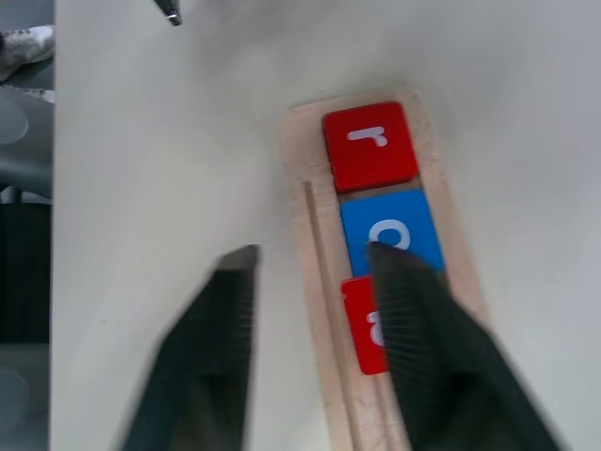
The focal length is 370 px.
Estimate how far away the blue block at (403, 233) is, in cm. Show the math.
Physical size: about 3.3 cm
Endpoints: (347, 244), (434, 228)
Size in pixels = sqrt((434 - 347)^2 + (244 - 228)^2) = 88 px
Distance = focal length * physical size / size in pixels = 370 * 3.3 / 88 = 13.9 cm
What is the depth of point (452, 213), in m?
0.14
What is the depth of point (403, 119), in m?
0.15
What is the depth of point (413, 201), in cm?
14.0
